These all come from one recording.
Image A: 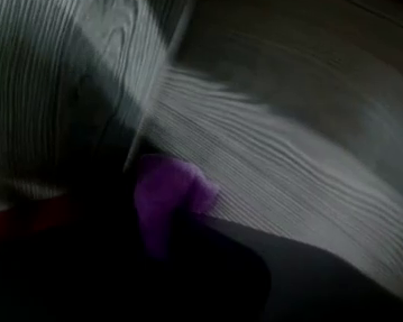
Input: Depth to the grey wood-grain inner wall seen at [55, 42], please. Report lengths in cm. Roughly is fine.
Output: 4 centimetres
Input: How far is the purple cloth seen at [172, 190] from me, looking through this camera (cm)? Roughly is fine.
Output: 10 centimetres
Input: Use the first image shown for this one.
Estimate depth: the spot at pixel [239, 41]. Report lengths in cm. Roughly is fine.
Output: 9 centimetres
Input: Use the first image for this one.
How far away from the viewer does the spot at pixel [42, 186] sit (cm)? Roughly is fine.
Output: 9 centimetres
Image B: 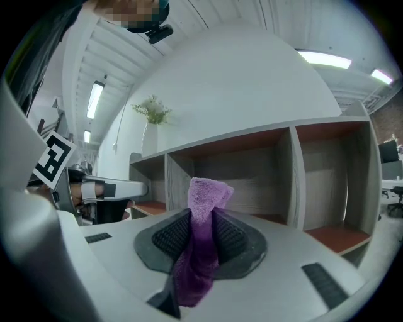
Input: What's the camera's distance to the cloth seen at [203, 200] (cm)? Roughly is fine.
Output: 10 centimetres
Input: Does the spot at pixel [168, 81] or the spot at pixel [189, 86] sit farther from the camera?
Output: the spot at pixel [168, 81]
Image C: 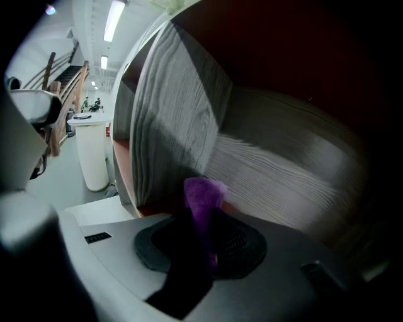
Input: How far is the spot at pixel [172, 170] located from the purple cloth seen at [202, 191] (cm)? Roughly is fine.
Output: 5 centimetres
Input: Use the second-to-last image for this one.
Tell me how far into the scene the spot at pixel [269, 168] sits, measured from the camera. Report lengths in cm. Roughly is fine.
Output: 25 centimetres
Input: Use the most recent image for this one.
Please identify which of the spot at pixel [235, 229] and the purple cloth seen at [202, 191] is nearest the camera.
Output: the spot at pixel [235, 229]
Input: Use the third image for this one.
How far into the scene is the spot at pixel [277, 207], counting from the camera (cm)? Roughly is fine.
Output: 12 centimetres
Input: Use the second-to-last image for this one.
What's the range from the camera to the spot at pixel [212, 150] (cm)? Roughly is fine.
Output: 28 centimetres
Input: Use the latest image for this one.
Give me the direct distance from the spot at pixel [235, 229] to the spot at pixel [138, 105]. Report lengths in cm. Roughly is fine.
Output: 12 centimetres
